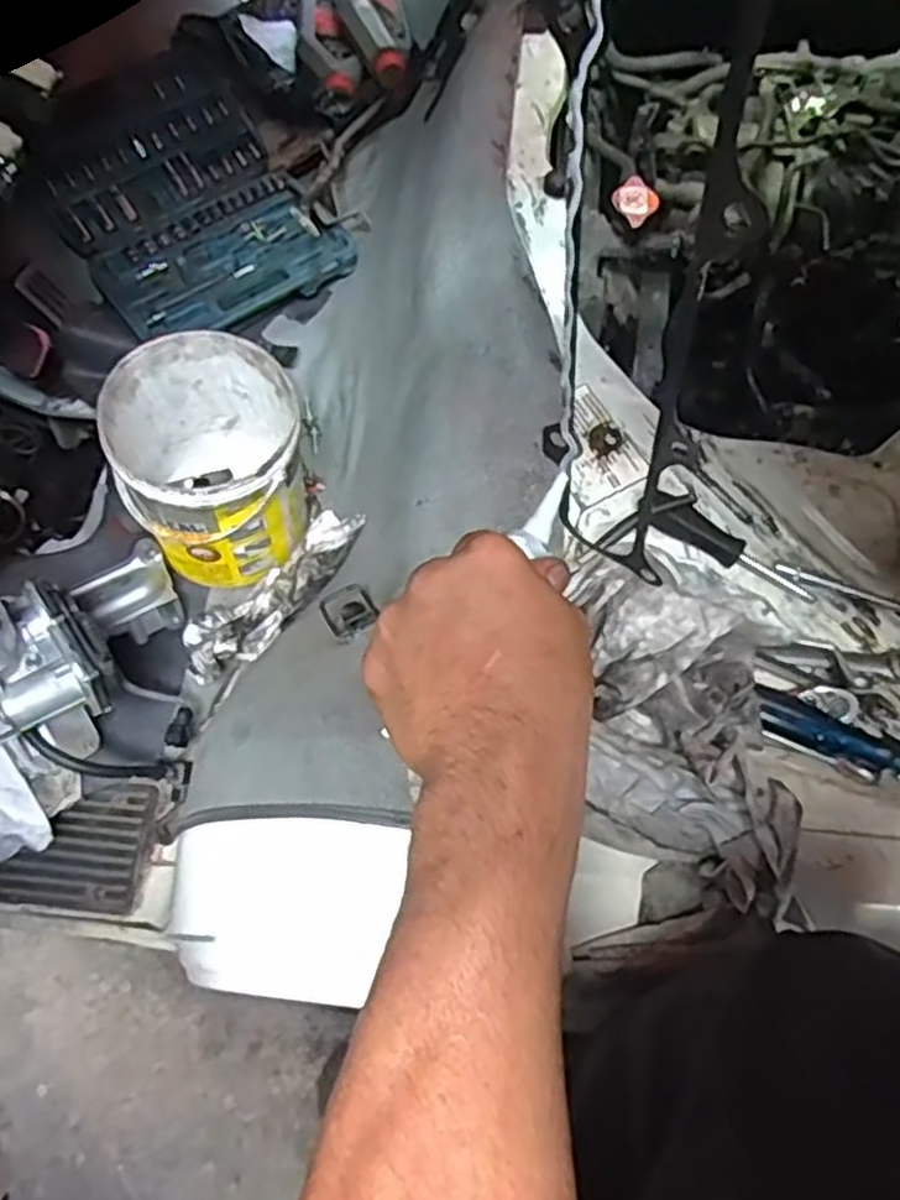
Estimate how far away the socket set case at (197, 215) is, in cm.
105.0
